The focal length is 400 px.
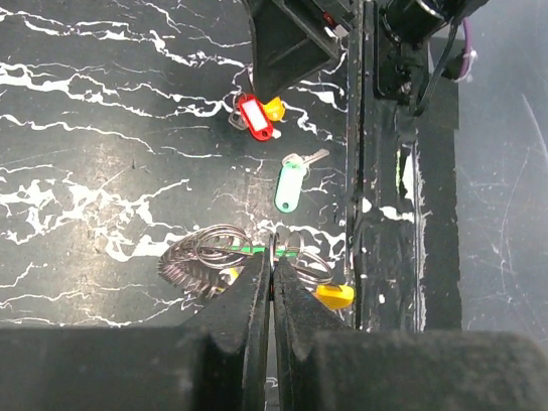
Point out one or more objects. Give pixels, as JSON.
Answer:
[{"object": "keyring", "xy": [200, 259]}, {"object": "yellow tag", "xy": [333, 295]}]

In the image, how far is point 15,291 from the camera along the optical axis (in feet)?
0.952

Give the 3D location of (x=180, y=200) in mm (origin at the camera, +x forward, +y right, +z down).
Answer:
(345, -81, -4)

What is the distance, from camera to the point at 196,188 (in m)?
0.351

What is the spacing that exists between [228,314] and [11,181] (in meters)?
0.298

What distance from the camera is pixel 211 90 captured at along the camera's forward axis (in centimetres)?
37.8

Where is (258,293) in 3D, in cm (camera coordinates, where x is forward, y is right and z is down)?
(10.2, -0.4, 2.3)

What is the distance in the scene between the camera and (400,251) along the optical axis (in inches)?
15.94

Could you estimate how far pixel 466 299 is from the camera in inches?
16.36

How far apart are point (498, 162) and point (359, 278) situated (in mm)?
242

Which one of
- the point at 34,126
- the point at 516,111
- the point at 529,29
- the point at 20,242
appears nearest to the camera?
the point at 20,242

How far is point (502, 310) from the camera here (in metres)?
0.428

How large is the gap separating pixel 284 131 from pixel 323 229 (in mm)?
104

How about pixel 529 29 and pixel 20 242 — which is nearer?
pixel 20 242

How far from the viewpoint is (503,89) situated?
20.02 inches

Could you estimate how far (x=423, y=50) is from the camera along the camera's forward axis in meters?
0.464

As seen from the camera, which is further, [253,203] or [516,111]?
[516,111]

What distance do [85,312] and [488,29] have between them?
1.905 ft
